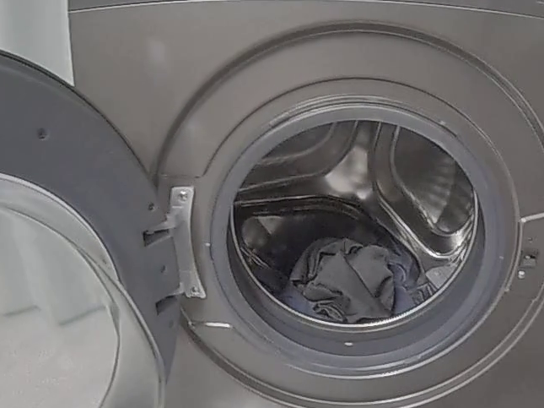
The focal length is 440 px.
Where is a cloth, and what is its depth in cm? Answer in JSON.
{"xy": [348, 283], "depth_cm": 59.2}
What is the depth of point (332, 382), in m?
0.535
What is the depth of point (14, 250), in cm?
99.2
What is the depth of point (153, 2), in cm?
36.0
